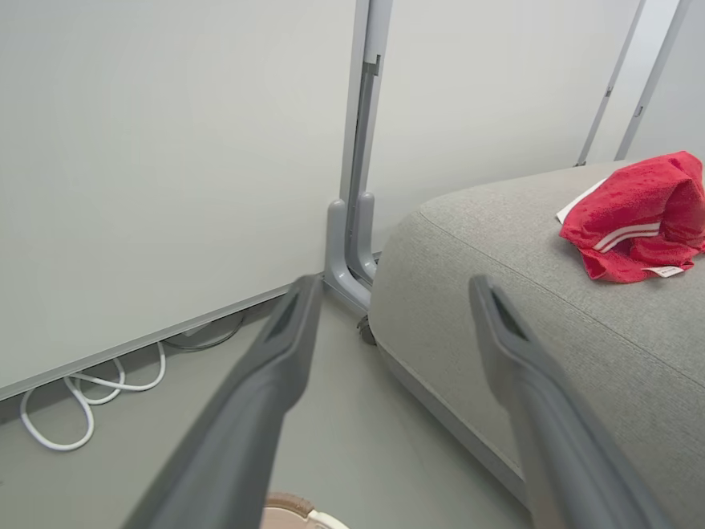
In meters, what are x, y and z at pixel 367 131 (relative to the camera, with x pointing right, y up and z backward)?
(0.028, 0.247, -0.726)

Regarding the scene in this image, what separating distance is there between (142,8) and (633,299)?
1.980ft

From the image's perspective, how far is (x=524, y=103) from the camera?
0.997 metres

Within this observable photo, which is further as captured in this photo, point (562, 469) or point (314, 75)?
point (314, 75)

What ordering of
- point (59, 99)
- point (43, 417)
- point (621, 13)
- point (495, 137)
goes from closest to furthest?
point (59, 99) < point (43, 417) < point (495, 137) < point (621, 13)

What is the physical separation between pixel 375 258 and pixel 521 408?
0.867 m

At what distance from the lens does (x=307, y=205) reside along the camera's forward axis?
0.724 metres

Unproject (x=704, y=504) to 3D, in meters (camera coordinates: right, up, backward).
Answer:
(0.284, -0.197, -0.275)

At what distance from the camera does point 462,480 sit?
0.554m

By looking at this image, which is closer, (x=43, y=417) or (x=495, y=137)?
(x=43, y=417)

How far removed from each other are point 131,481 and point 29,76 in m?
0.485

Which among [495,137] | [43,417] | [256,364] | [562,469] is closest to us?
[562,469]

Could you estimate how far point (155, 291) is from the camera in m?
0.624

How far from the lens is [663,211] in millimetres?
351

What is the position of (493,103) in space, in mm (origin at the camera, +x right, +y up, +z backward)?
(345, 399, -922)

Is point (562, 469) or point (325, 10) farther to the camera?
point (325, 10)

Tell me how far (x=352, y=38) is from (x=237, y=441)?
0.676m

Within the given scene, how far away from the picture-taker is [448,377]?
497 millimetres

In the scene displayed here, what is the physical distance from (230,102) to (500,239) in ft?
1.327

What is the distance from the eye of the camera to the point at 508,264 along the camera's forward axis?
0.425m

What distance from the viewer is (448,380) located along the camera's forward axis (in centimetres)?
49.8

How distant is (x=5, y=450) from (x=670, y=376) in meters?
0.791

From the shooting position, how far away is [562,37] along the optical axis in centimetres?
96.0
